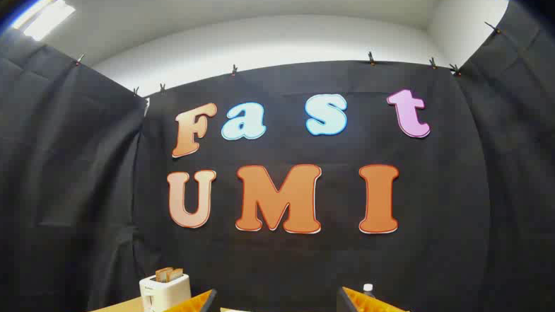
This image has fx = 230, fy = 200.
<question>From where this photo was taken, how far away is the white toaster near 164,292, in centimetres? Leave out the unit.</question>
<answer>53.0</answer>
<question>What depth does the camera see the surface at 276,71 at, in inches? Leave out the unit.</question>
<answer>46.7</answer>
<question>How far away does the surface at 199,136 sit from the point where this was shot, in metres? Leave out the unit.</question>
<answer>1.121</answer>
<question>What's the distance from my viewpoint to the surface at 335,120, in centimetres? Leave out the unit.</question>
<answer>98.1</answer>
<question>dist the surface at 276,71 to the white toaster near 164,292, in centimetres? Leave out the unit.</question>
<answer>124.3</answer>
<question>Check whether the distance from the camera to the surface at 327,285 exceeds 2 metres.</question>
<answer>No.</answer>
